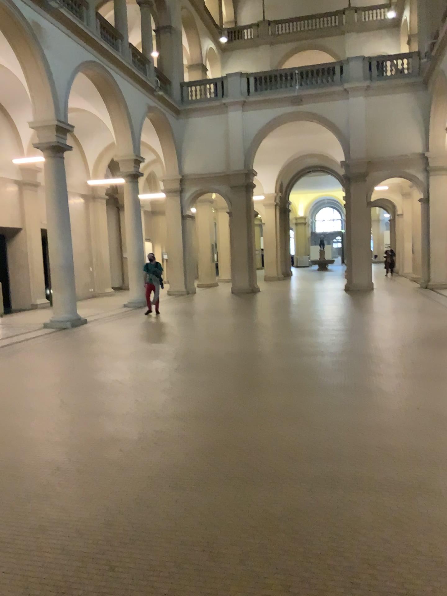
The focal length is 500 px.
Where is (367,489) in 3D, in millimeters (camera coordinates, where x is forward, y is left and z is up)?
(3156, -924, -1255)

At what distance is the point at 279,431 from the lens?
4238 mm

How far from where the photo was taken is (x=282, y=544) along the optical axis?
2.60 meters

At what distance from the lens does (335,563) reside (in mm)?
2438

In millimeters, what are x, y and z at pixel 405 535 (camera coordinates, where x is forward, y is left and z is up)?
(2645, -973, -1300)

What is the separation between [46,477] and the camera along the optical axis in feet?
11.6

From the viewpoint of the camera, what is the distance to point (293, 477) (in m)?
3.36

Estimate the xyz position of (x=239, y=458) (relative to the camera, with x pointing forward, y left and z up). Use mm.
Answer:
(3701, -129, -1246)

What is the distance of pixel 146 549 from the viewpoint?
2617mm

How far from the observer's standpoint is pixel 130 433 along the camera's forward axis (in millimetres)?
4336

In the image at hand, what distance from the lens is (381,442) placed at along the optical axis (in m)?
3.89

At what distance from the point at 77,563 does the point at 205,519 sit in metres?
0.73

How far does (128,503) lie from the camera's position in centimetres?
311

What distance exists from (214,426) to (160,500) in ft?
4.39
